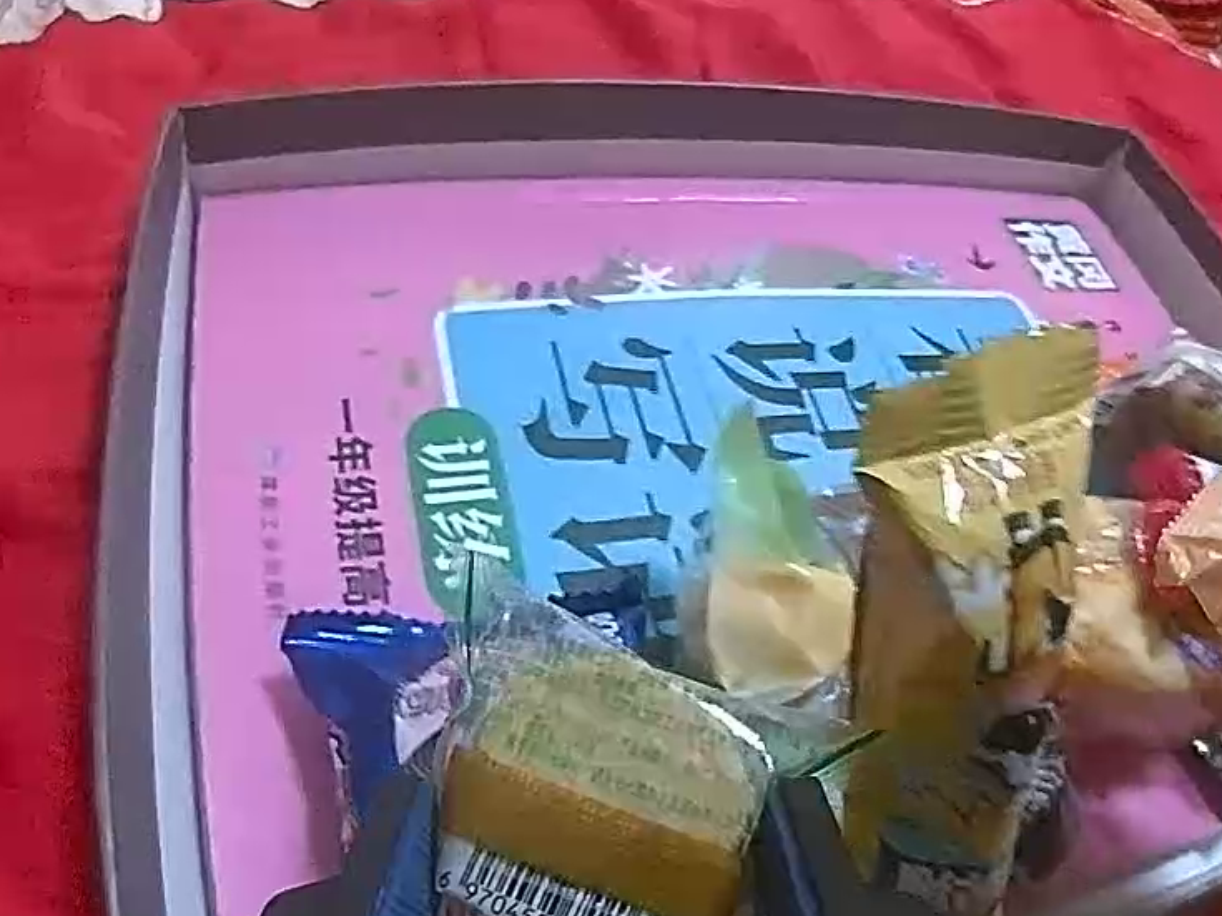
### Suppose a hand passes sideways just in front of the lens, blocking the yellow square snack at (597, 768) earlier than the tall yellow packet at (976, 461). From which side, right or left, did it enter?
left

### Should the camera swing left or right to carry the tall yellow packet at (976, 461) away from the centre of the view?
left

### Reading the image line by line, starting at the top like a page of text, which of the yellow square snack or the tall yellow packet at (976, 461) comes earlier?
the tall yellow packet

